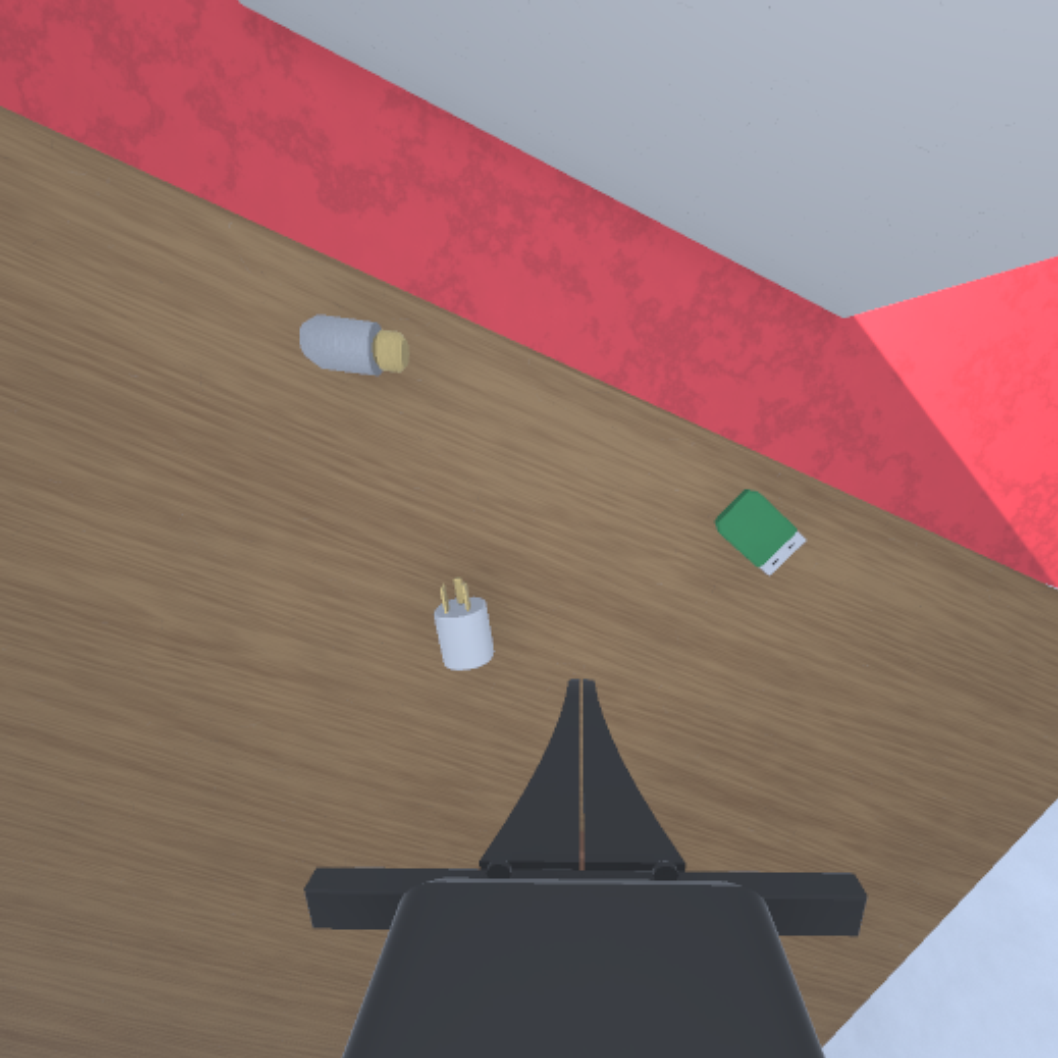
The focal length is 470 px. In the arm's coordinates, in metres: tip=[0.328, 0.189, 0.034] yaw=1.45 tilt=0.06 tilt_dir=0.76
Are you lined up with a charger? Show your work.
Charger: at (463, 628)
Where the gripper would land: (573, 579)
Error right in the picture ~ -0.063 m
Error up in the picture ~ -0.017 m
Picture right, in the arm's axes = (cos(yaw), sin(yaw)) = (cos(1.45), sin(1.45)) = (0.121, 0.993)
Picture up, in the arm's axes = (-sin(yaw), cos(yaw)) = (-0.993, 0.121)
Move = error right * picture right + error up * picture up = -0.063 * (0.121, 0.993) + (-0.017) * (-0.993, 0.121) = (0.009, -0.065) m
Target = tip + move = (0.328, 0.189) + (0.009, -0.065) = (0.337, 0.124) m
Distance to move = sqrt(0.009**2 + (-0.065)**2) = 0.066 m
Lined up (within 0.02 m)? 0.066 >= 0.02, so no
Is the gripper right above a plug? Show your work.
Plug: at (759, 531)
Where the gripper would land: (573, 579)
Error right in the picture ~ 0.109 m
Error up in the picture ~ 0.032 m
Picture right, in the arm's axes = (cos(yaw), sin(yaw)) = (cos(1.45), sin(1.45)) = (0.121, 0.993)
Picture up, in the arm's axes = (-sin(yaw), cos(yaw)) = (-0.993, 0.121)
Move = error right * picture right + error up * picture up = 0.109 * (0.121, 0.993) + 0.032 * (-0.993, 0.121) = (-0.019, 0.112) m
Target = tip + move = (0.328, 0.189) + (-0.019, 0.112) = (0.309, 0.301) m
Distance to move = sqrt((-0.019)**2 + 0.112**2) = 0.114 m
Lined up (within 0.02 m)? 0.114 >= 0.02, so no
